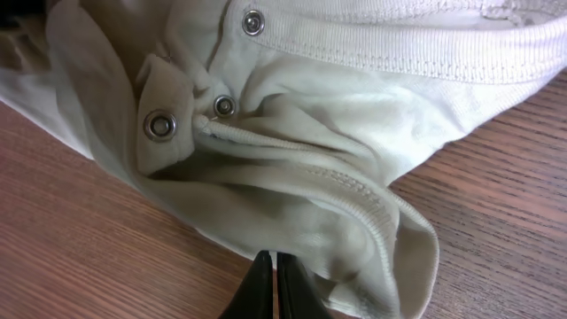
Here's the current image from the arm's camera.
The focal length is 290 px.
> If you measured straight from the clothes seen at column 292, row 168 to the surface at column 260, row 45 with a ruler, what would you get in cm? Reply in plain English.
About 5.0cm, straight-line.
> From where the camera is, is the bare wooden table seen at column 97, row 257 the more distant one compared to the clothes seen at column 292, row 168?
Yes
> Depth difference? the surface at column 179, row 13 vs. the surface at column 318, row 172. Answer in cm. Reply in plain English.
It's 2.1cm farther away.
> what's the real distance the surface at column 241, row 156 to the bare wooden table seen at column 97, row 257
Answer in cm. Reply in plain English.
Around 15.1cm, point to point.
